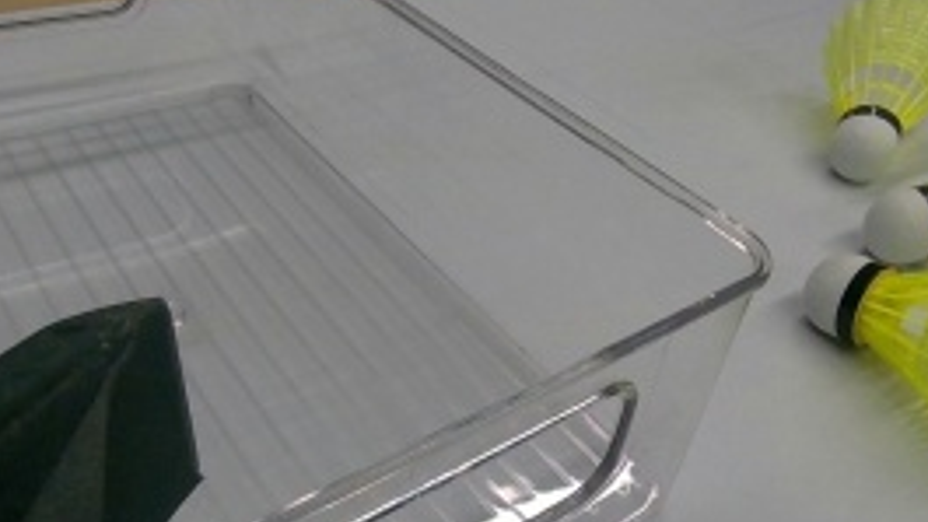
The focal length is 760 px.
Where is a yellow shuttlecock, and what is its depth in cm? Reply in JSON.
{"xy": [901, 43], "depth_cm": 31.5}
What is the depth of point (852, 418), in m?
0.221
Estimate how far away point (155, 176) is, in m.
0.261
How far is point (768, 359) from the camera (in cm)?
23.5
